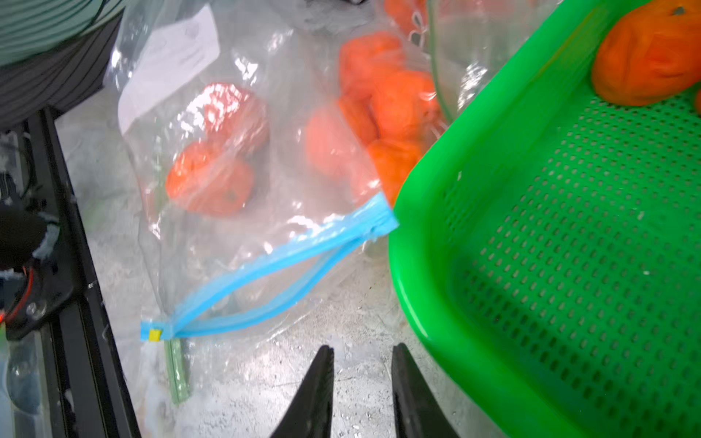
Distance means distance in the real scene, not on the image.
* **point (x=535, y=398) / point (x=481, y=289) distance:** 0.106 m
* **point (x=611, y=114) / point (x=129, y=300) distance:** 0.494 m
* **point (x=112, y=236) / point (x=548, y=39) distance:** 0.451 m
